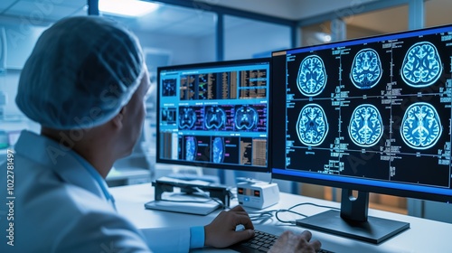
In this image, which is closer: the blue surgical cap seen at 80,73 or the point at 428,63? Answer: blue surgical cap seen at 80,73
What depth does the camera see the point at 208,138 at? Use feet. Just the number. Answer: 5.5
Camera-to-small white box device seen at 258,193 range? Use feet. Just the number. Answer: 5.3
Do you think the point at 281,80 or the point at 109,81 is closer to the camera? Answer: point at 109,81
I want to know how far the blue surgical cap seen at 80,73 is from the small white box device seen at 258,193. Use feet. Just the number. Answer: 2.6
